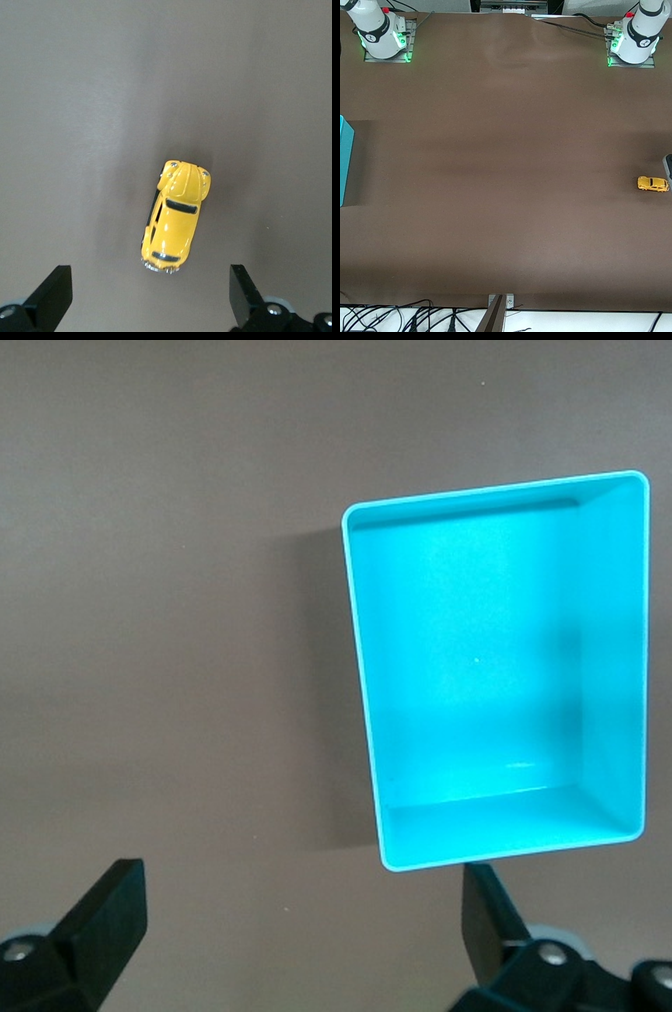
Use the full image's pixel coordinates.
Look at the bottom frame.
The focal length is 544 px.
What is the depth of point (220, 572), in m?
0.518
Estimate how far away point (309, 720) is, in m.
0.553
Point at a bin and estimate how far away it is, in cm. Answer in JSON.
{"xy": [614, 648], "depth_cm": 48.8}
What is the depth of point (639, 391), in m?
0.496
